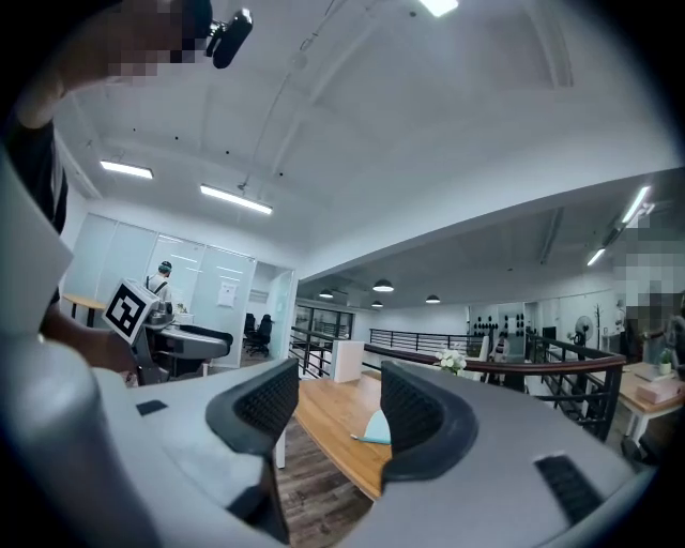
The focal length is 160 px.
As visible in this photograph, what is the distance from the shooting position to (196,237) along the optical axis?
2.493 metres

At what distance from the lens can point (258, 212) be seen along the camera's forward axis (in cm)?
308.4

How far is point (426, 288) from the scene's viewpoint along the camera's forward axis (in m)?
5.796

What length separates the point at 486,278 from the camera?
162.92 inches

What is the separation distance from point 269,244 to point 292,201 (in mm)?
1074

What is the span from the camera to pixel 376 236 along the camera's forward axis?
200.8 centimetres

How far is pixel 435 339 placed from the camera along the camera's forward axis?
552.1cm

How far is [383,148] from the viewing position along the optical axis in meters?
1.988

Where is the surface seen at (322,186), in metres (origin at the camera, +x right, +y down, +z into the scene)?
(-0.370, -1.822, 2.836)

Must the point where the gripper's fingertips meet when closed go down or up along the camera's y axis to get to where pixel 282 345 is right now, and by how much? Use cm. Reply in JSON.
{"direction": "down", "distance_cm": 137.4}

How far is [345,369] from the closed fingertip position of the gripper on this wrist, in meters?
1.238

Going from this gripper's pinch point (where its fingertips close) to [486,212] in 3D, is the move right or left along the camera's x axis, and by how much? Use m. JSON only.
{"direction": "right", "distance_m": 1.173}

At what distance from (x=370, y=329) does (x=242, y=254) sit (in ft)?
22.717

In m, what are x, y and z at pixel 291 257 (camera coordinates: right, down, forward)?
(-1.184, -0.568, 3.688)

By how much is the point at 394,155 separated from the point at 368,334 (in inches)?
299.04

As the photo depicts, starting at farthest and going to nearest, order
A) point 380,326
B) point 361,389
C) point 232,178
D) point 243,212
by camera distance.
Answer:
point 380,326 > point 243,212 > point 232,178 > point 361,389

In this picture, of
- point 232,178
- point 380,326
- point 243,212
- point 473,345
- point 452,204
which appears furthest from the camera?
point 380,326

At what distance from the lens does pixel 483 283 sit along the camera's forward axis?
4.229m

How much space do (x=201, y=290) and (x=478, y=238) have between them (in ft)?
19.767

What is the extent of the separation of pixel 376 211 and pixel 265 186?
2276 mm

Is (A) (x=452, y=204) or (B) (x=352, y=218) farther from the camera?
(B) (x=352, y=218)

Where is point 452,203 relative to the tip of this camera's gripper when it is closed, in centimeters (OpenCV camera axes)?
(103.3, -77.7, 114.6)

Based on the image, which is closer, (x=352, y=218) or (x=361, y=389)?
(x=361, y=389)

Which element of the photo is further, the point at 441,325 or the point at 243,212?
the point at 441,325

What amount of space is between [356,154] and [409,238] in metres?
1.709

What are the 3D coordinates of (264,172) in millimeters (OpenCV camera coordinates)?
(-1410, -1992, 2473)

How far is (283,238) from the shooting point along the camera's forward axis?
3.596 metres
